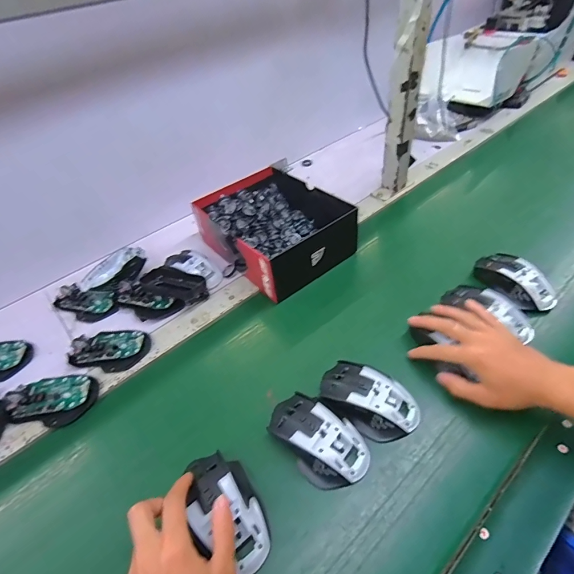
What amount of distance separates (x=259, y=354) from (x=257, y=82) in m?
0.654

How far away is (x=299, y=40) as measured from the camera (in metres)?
0.808

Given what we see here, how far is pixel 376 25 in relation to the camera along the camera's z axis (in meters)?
0.759

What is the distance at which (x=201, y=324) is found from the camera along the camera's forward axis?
564 mm

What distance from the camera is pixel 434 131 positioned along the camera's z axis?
919 millimetres

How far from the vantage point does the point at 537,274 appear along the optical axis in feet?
1.723

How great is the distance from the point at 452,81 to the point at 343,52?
0.439m

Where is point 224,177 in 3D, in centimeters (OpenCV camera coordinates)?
(-16.7, -29.3, 97.8)

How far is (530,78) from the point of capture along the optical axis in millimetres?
1017

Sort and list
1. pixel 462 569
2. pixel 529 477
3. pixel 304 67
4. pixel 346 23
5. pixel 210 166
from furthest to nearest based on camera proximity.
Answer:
pixel 210 166, pixel 304 67, pixel 346 23, pixel 529 477, pixel 462 569

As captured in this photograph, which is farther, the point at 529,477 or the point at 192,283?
the point at 192,283

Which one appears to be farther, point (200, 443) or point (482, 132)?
point (482, 132)

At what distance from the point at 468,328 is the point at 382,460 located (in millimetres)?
188

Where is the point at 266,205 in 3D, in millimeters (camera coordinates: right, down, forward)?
(-41, -161, 723)

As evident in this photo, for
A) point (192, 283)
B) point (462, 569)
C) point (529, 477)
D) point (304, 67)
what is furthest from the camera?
point (304, 67)

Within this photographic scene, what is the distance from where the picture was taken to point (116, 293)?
0.609 m

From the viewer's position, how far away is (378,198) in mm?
762

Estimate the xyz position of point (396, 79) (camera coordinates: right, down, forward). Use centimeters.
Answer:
(18.6, -35.4, 62.5)

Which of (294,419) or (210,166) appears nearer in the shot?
(294,419)

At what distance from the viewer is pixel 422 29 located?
0.572 meters

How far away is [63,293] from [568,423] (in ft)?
2.411

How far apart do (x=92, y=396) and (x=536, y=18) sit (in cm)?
136.0

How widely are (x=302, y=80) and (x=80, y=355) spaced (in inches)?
29.98
